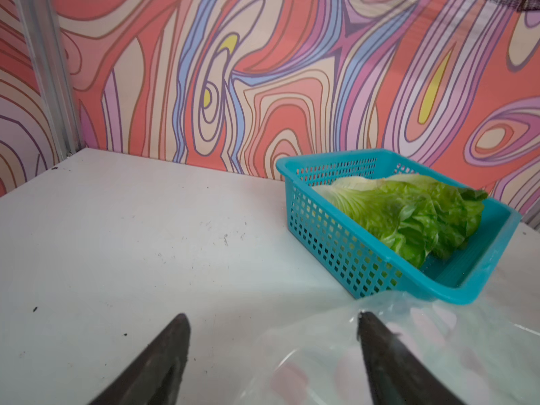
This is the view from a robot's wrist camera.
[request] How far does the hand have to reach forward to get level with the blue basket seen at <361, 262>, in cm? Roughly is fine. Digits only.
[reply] 14
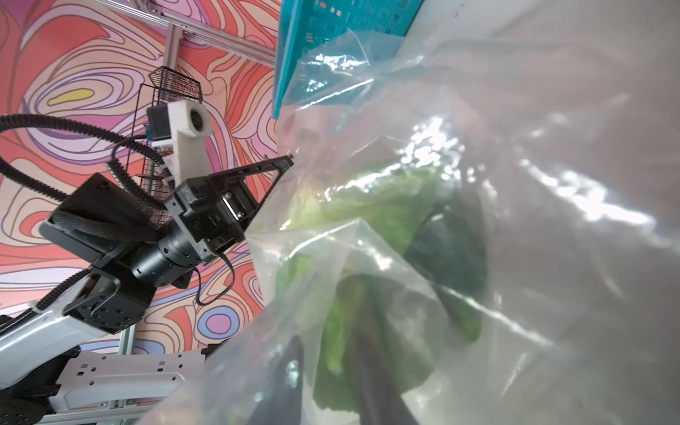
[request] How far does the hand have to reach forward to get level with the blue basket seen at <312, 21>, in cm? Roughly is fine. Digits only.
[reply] 17
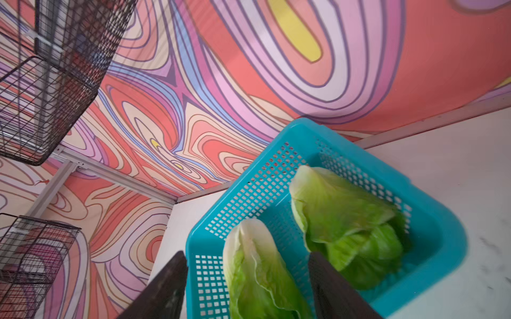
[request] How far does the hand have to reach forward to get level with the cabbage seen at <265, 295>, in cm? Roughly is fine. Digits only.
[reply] 8
